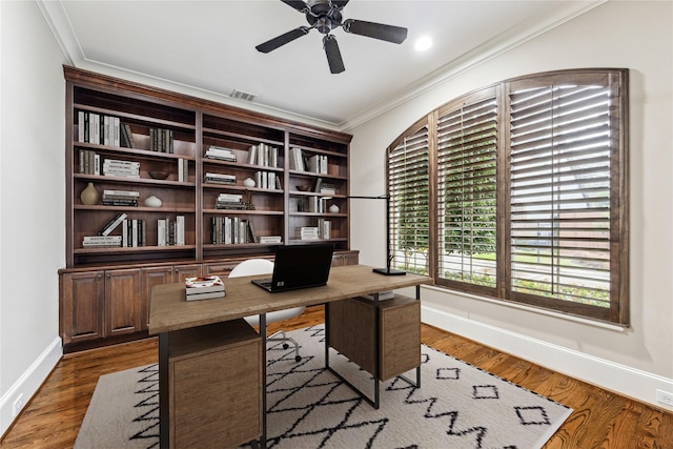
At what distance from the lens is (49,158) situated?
7.28ft

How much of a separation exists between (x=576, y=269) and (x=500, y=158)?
1.04 metres

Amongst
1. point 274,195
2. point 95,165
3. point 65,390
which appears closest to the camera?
point 65,390

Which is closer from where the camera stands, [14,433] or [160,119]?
[14,433]

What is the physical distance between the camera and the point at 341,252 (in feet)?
13.4

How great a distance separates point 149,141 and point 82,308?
5.71 ft

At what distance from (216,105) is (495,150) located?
2925mm

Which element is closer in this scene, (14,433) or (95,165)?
(14,433)

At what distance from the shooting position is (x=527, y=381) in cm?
206

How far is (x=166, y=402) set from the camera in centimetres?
117

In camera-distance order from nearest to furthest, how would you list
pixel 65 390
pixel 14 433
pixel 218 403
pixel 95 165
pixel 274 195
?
pixel 218 403
pixel 14 433
pixel 65 390
pixel 95 165
pixel 274 195

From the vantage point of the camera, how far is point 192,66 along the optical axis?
9.43 feet

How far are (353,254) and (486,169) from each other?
217cm

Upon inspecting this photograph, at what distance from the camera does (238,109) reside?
134 inches

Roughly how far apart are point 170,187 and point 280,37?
217 centimetres

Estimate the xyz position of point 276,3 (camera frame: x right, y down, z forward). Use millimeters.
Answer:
(-426, -1555, 2059)

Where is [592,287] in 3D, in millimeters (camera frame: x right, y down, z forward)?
(1777, 438, 2029)

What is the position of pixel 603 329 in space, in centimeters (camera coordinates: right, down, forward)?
(182, 72, 200)

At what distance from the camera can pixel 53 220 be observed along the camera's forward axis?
91.0 inches

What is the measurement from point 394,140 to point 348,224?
55.9 inches

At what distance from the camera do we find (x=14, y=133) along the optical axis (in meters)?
1.68

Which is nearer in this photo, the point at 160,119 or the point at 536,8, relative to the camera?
the point at 536,8

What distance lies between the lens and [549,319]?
226 centimetres
